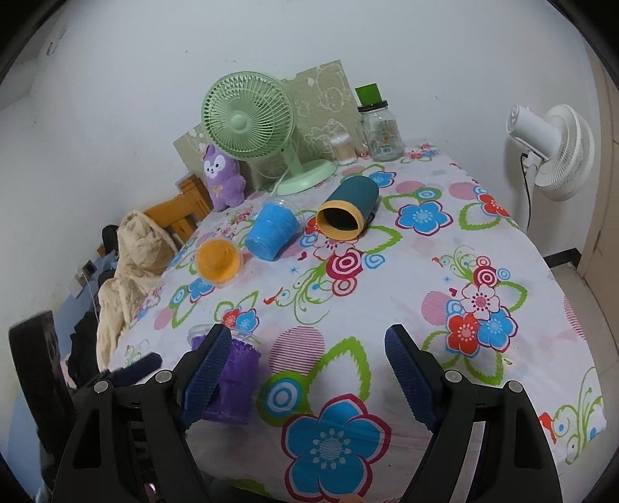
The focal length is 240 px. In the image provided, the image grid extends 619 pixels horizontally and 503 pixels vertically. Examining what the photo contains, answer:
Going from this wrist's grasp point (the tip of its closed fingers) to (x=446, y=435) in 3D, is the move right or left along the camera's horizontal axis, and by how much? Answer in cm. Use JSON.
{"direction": "right", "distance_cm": 3.8}

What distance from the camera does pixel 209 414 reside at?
0.143 m

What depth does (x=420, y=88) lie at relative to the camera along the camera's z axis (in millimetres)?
459

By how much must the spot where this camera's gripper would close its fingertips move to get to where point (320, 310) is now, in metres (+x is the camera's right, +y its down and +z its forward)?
(0.012, 0.013, 0.122)

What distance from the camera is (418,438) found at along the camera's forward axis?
119 mm

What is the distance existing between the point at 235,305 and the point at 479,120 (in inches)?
31.13

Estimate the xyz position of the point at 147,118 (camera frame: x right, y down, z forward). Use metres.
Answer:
(-0.566, -0.517, 0.583)

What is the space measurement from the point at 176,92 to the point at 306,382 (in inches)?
33.46

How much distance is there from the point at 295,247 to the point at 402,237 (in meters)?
0.159

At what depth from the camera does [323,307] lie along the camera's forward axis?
25.3cm

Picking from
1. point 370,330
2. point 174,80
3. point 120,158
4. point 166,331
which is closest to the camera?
point 370,330

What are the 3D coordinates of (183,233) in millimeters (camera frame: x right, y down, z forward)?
(-506, -125, 871)

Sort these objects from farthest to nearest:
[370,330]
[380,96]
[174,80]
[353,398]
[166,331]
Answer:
1. [174,80]
2. [380,96]
3. [166,331]
4. [370,330]
5. [353,398]

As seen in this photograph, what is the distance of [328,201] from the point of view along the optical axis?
30.8 cm

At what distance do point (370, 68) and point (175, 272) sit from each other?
2.357ft

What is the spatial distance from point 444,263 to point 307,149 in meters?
0.555

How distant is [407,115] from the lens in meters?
0.520

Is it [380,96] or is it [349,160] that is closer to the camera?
[380,96]

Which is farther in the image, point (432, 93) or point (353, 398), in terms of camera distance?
point (432, 93)

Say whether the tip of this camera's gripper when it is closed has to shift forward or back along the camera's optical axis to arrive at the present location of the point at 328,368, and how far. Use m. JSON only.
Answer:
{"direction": "forward", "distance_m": 0.066}

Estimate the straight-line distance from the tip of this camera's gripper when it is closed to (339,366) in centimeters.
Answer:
8.6

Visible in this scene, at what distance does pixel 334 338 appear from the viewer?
217mm

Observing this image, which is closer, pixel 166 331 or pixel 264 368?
pixel 264 368

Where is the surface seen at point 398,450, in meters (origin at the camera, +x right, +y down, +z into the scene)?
(0.063, 0.129, 0.119)

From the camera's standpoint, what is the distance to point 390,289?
23.3 cm

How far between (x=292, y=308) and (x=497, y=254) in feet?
0.796

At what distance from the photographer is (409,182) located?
15.09 inches
